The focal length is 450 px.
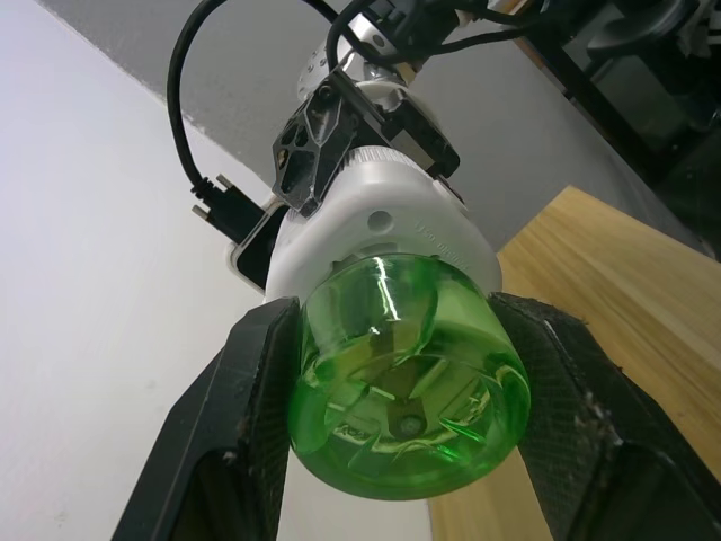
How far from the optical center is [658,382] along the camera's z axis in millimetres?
287

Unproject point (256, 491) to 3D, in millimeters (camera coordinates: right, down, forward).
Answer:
(-14, 31, 62)

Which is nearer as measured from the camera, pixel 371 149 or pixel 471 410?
pixel 471 410

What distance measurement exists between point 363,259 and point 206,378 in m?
0.039

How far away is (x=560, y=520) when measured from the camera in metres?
0.069

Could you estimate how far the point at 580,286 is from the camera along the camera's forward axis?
0.400 m

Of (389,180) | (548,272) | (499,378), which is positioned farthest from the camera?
(548,272)

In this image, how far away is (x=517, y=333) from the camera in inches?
3.31

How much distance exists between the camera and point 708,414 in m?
0.249

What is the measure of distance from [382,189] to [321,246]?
19mm

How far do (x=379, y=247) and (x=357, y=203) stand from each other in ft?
0.038

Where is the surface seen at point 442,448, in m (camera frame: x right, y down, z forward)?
(0.015, 0.033, 0.081)

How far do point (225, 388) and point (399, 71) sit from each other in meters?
0.209

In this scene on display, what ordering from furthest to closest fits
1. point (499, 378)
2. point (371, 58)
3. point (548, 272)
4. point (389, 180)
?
point (548, 272) > point (371, 58) > point (389, 180) > point (499, 378)

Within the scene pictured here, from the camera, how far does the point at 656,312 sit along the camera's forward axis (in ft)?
1.045

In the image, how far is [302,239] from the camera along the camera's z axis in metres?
0.106

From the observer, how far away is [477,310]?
0.077 m

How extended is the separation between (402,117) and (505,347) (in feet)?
0.379

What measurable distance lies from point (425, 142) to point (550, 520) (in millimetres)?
133

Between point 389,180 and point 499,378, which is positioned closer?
point 499,378

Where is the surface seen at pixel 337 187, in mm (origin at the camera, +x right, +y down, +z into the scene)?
(-5, -20, 111)

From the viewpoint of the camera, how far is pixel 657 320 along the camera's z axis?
314mm
